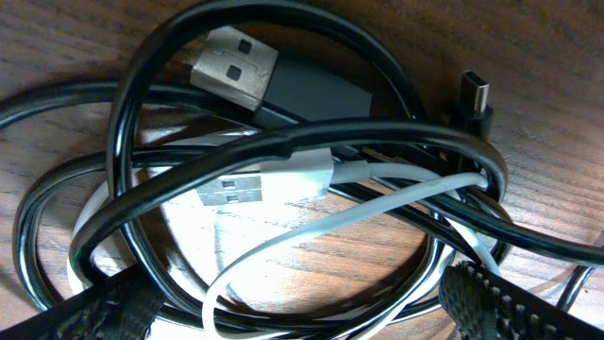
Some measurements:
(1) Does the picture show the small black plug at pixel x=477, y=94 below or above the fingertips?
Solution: above
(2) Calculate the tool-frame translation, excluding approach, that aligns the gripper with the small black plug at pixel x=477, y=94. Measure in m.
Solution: 0.044 to the right / 0.056 up
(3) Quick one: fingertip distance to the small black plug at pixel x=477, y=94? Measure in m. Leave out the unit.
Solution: 0.071
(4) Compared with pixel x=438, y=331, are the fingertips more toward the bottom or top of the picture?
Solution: top
